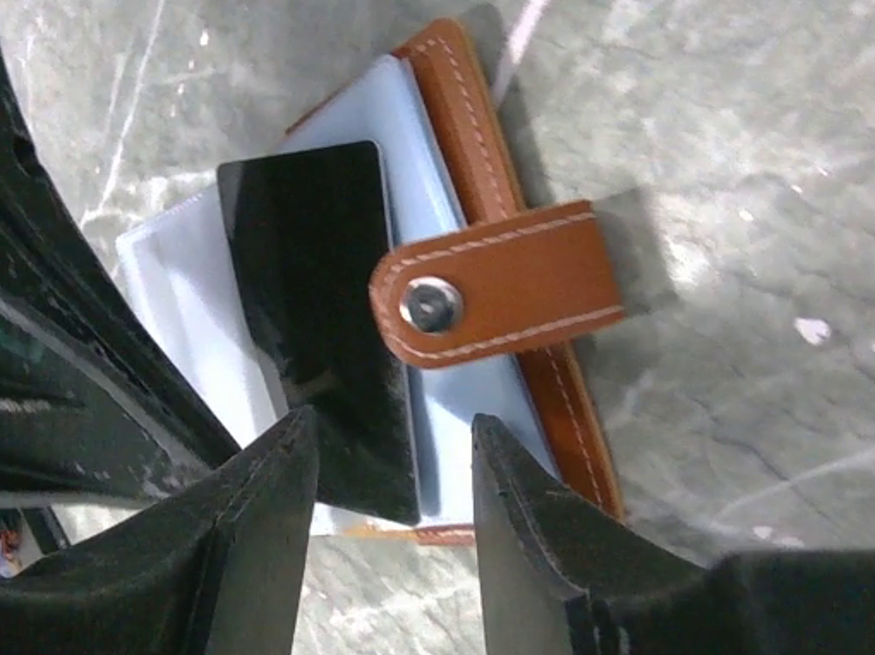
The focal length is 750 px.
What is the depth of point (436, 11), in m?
0.146
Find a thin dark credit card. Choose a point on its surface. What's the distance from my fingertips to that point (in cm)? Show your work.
Where the fingertips would meet: pixel (391, 428), depth ≈ 14.9 cm
Thin dark credit card: pixel (302, 199), depth ≈ 16.7 cm
Ahead = object depth − fingertip depth = 16.7 − 14.9 = 1.8 cm
Right of the fingertips ≈ -2.1 cm
Down from the fingertips ≈ -4.9 cm
Straight-line distance = √(ahead² + right² + down²) = √(1.8² + (-2.1)² + (-4.9)²) = 5.6 cm
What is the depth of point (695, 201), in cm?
11.8
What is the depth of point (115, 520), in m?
0.361
